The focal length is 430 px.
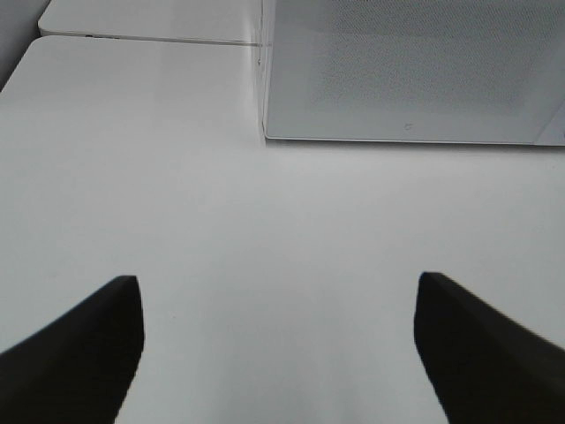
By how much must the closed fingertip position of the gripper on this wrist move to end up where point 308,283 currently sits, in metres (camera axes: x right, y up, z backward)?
(0.025, -0.052, -0.278)

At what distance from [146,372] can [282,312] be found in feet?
0.39

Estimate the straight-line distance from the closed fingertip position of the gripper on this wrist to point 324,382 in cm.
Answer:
25.2

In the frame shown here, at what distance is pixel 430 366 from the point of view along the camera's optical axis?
0.372 ft

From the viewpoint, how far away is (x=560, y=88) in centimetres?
46.3

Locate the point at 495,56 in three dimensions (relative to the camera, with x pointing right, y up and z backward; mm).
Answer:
(210, 134, -431)

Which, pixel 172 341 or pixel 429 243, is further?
pixel 429 243

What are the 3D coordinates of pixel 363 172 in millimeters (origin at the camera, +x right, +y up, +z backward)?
(94, 23, -496)

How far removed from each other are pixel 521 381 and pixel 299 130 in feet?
1.41

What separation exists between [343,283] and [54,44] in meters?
0.55

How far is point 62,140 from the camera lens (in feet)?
1.67

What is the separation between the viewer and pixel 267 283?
39.7cm

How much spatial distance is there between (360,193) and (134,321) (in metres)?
0.38

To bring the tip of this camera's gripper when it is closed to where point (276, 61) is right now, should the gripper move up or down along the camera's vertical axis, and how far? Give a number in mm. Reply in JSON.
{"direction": "up", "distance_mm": 159}

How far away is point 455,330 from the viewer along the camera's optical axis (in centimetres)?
9.8

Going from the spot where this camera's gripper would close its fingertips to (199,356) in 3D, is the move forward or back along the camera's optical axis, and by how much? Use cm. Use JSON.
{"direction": "forward", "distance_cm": 22.9}

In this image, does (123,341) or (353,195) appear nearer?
(123,341)

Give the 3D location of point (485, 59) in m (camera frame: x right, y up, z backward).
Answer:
(0.201, 0.131, -0.433)

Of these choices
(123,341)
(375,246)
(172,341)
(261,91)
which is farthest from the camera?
(261,91)

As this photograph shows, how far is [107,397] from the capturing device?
98mm

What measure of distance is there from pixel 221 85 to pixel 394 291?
0.36 metres

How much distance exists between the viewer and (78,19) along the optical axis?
0.69 metres

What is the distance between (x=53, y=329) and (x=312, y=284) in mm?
324

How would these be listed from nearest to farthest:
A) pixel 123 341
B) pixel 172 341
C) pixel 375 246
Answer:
1. pixel 123 341
2. pixel 172 341
3. pixel 375 246

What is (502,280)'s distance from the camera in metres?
0.41

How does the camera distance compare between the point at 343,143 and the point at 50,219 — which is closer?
the point at 50,219

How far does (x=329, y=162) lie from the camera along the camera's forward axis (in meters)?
0.50
